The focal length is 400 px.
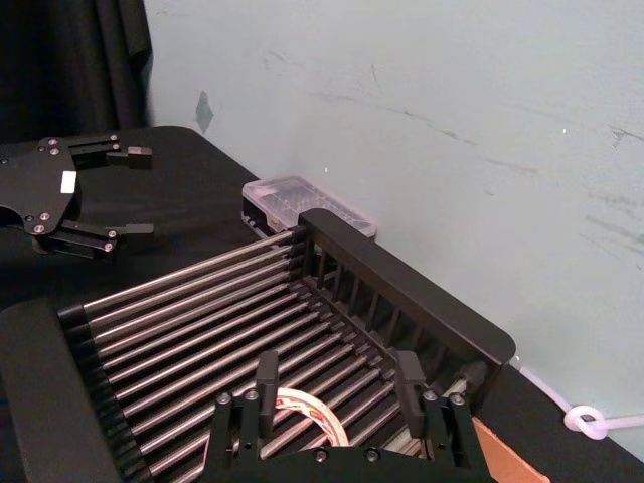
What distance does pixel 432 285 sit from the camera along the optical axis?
12.15 inches

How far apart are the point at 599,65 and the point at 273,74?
38.6 cm

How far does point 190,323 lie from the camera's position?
349 millimetres

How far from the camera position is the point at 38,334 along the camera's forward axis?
232 mm

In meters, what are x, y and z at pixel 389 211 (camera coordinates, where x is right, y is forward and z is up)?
(0.072, 0.434, 0.039)

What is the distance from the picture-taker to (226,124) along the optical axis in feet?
2.199

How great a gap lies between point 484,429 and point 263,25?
514mm

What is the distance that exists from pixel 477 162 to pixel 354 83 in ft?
0.541

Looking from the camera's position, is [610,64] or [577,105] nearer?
[610,64]

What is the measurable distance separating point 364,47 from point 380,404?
333 millimetres

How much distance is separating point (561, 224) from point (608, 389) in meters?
0.134

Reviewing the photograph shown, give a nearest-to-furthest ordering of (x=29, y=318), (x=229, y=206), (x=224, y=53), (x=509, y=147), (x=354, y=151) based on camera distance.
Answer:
(x=29, y=318) < (x=509, y=147) < (x=354, y=151) < (x=229, y=206) < (x=224, y=53)

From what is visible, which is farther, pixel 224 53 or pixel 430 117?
pixel 224 53

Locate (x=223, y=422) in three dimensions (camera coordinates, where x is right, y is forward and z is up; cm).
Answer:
(-3.8, 14.8, -6.6)

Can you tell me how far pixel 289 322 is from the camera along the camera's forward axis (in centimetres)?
37.2

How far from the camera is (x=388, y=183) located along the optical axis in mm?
422

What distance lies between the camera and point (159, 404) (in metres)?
0.292

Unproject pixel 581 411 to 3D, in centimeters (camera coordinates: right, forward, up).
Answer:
(20.3, 31.0, -12.9)

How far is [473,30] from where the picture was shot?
303mm

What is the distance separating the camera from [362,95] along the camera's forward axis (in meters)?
0.414

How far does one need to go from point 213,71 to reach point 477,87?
482mm

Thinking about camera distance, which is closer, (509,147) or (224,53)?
(509,147)

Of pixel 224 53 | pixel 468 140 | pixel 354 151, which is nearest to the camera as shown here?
pixel 468 140
